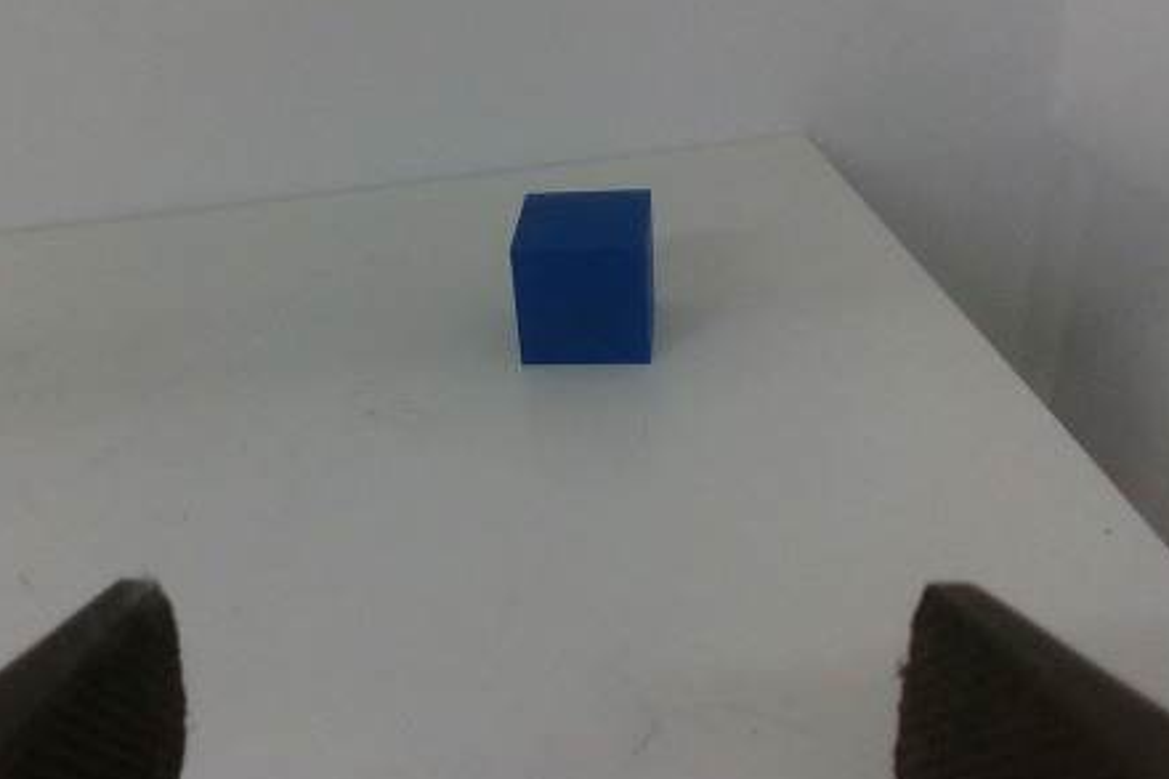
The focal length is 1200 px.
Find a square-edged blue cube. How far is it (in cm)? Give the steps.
Pixel: (583, 229)
Opposite edges: (581, 192), (581, 362)
Span in pixels = 362 - 192 = 170 px
True span: about 6.6 cm
Distance = focal length * true span / span in pixels = 1200 * 6.6 / 170 = 46.6 cm
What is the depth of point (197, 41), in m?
0.595
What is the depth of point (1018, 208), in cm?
66.9
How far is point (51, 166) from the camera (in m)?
0.623
